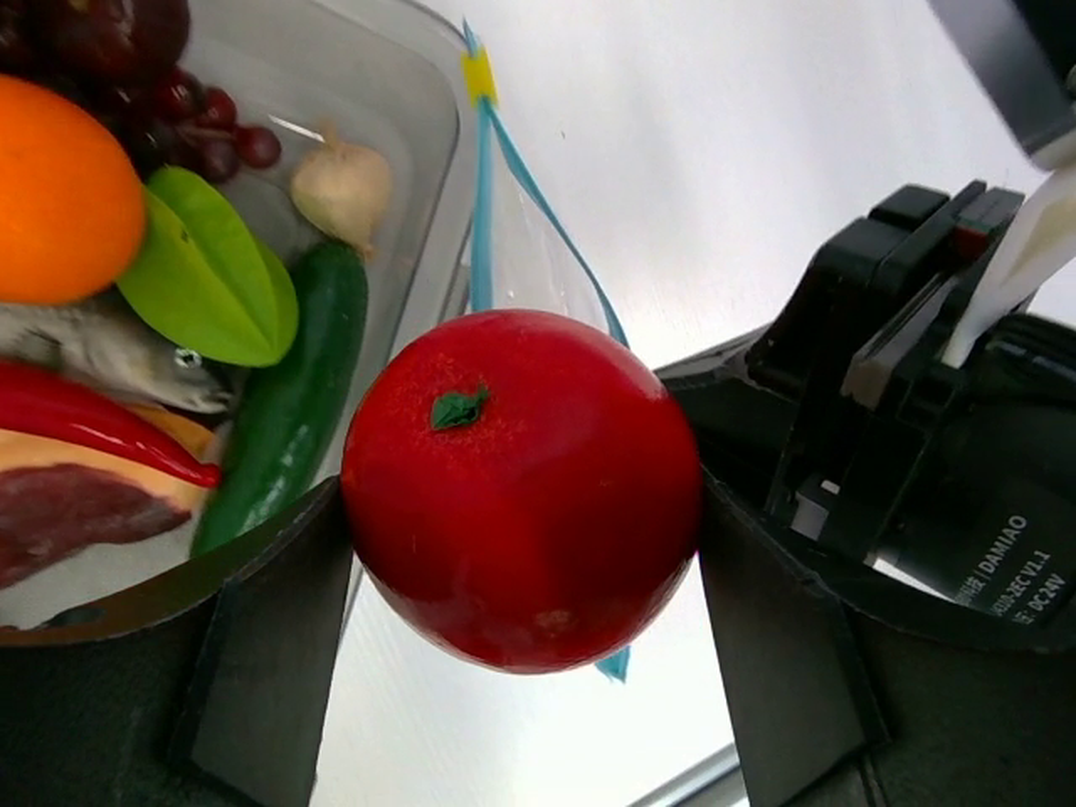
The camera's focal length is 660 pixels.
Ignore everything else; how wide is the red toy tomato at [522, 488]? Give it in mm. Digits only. 72
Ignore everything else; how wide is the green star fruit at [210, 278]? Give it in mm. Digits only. 72
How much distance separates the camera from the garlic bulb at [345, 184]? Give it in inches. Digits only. 11
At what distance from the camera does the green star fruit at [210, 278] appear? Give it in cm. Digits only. 25
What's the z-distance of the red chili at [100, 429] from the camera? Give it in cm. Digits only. 25
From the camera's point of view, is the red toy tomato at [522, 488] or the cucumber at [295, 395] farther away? cucumber
